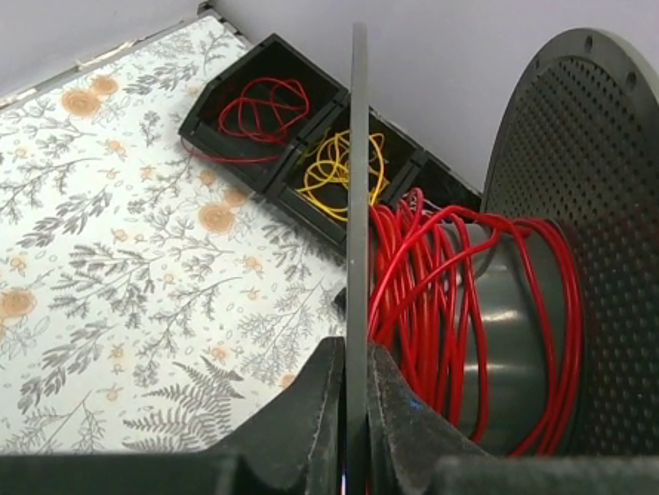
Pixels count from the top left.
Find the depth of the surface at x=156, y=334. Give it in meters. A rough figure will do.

About 0.58 meters from the camera.

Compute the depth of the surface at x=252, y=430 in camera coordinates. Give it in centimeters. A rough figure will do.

Close to 9 centimeters.

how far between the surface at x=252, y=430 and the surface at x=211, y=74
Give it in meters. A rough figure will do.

I get 0.76 meters.

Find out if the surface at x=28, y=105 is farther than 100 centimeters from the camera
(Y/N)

N

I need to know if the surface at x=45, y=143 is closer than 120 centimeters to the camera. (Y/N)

Y

